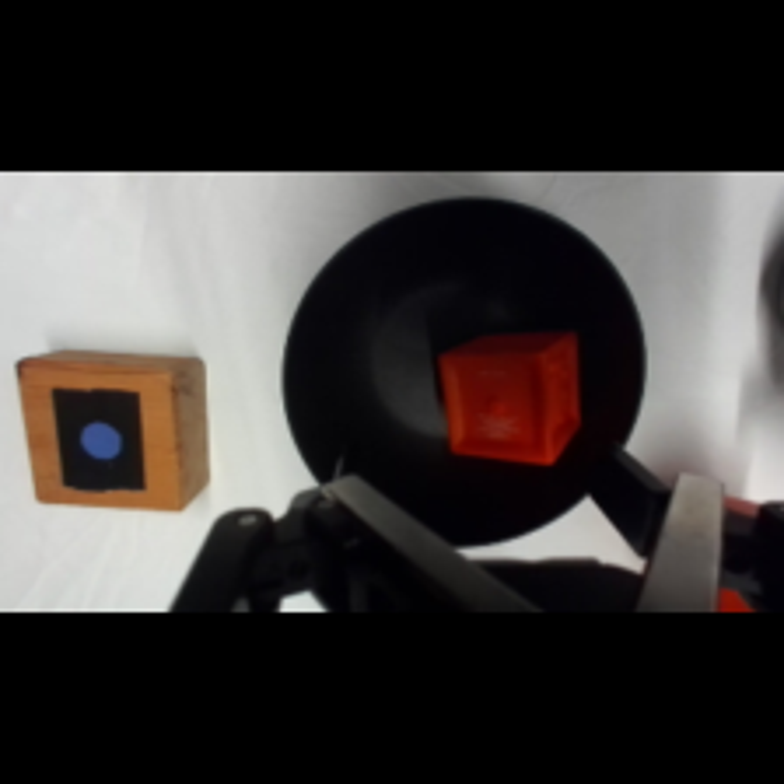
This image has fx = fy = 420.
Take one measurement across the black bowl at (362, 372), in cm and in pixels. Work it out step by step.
Real span ≈ 17.3 cm
Opposite edges: (312, 290), (625, 438)
Apparent span = √((625 - 312)² + (438 - 290)²) = 346 px
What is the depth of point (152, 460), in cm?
24.5
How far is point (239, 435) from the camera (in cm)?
28.1
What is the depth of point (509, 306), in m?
0.26
